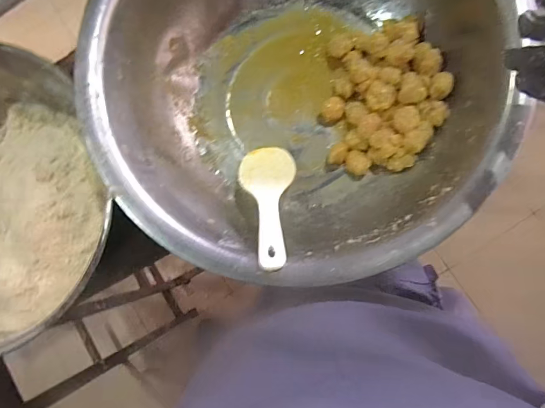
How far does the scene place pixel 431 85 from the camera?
0.401 metres

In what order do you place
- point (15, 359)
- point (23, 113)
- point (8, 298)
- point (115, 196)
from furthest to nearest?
point (15, 359), point (23, 113), point (8, 298), point (115, 196)

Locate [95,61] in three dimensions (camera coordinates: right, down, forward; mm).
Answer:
(-176, -142, 371)

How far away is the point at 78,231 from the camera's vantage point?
398mm

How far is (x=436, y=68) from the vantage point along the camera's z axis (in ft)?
1.315

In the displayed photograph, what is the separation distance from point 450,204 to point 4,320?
45.1cm

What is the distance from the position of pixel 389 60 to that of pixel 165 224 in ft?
0.985

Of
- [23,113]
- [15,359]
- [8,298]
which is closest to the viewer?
[8,298]

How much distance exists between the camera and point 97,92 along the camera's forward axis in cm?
36.5

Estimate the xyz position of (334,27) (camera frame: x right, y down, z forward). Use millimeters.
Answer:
(76, -218, 462)

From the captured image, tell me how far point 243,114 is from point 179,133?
3.27 inches

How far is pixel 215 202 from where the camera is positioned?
427mm

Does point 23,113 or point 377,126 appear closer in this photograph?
point 377,126

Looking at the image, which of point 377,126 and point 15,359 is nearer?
point 377,126

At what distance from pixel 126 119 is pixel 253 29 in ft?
0.683

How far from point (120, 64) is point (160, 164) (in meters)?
0.111

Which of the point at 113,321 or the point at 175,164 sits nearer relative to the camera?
the point at 175,164

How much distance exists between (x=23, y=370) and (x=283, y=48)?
128.9 centimetres

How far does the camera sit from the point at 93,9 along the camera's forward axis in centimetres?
36.7

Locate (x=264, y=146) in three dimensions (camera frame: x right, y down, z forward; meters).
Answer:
(-0.010, -0.071, 0.458)

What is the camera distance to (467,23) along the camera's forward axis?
373 millimetres

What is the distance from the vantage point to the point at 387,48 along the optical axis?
0.417 metres

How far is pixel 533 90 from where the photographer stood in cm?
26.9
